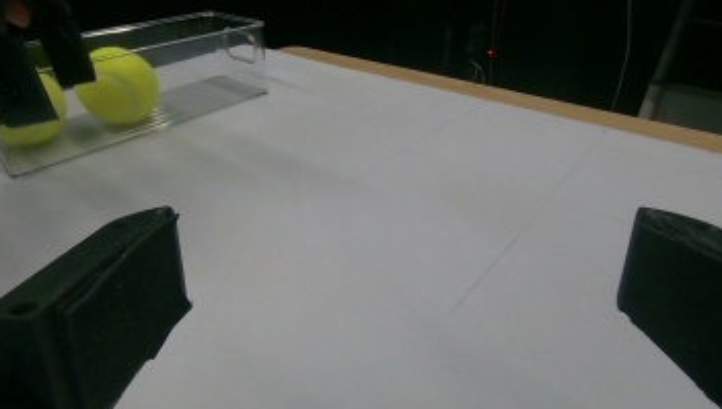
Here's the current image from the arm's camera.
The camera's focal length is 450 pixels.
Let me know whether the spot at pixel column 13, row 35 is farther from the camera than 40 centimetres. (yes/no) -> No.
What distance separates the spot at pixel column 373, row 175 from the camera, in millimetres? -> Close to 331 millimetres.
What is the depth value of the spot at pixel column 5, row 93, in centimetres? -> Somewhere near 20.1 centimetres.
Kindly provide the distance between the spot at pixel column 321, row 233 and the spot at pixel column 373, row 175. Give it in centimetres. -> I get 7.9 centimetres.
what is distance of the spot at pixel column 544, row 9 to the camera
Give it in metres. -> That's 1.561 metres.
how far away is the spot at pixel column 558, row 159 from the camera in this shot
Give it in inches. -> Estimated at 13.8 inches.
